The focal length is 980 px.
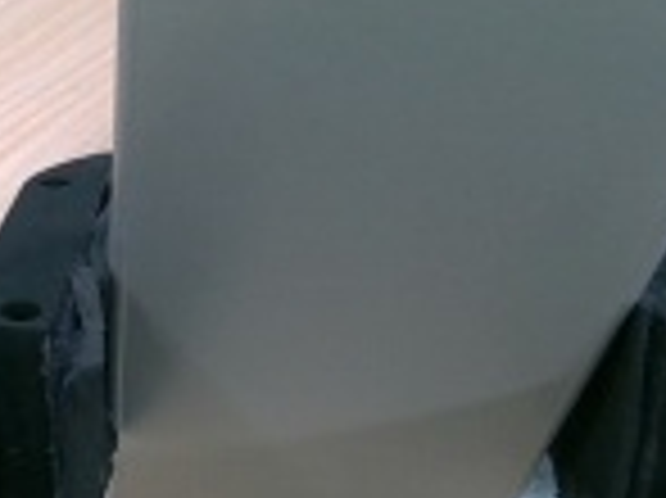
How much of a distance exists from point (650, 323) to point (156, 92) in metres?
0.043

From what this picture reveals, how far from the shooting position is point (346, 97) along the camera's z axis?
0.068 m

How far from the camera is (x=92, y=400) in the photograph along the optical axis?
84 millimetres

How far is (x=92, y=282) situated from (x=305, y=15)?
0.113 ft

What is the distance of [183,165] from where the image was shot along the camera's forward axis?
7.3cm

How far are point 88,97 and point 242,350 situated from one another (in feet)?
0.980

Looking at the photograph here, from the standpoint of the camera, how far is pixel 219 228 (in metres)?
0.077

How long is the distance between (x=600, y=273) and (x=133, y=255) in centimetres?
3.7

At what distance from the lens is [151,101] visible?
69 mm

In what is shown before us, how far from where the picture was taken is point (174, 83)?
2.67 inches

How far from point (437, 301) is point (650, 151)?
0.068 feet

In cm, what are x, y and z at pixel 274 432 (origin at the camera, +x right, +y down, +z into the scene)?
(-0.6, 1.7, 9.3)

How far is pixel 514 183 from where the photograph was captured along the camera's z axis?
0.073 m

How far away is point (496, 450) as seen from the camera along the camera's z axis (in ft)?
0.306

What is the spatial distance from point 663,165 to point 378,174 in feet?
0.065

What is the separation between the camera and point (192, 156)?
72 millimetres

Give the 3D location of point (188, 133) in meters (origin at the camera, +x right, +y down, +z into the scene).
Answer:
(-0.011, -0.008, 0.071)

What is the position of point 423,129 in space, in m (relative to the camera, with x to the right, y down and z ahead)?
(0.006, -0.008, 0.069)
